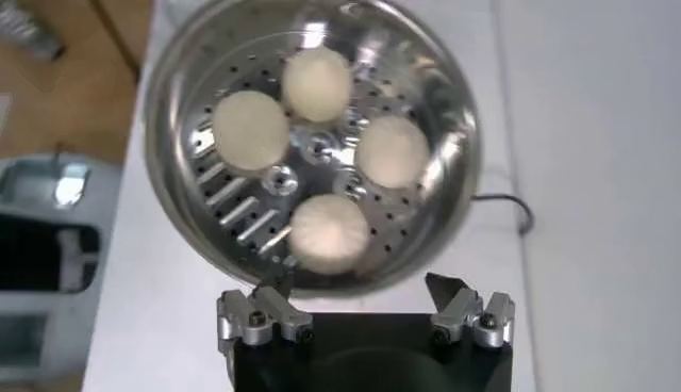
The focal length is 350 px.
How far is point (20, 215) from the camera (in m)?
0.786
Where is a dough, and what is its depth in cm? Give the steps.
Position in the image: (317, 75)
Edges: (317, 48), (317, 121)
Span in the image = 121 - 48 = 73 px
Actual span ≈ 7.2 cm
Distance = focal length · actual span / span in the image = 350 · 7.2 / 73 = 34.5 cm
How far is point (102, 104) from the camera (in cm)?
122.7
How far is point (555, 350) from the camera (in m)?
0.510
